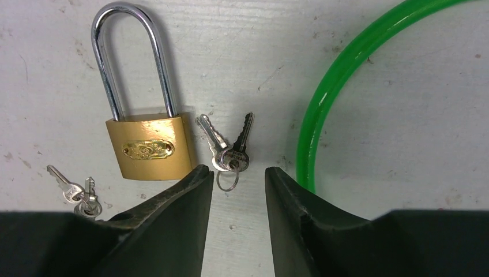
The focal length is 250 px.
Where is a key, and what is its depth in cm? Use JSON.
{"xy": [74, 191], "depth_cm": 21.6}
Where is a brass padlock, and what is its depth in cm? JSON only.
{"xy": [150, 137], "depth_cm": 16.6}
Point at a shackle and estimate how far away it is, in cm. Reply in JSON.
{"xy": [107, 78], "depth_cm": 16.5}
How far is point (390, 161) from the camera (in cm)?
16.3
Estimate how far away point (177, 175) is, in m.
0.177
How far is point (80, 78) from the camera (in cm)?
17.5
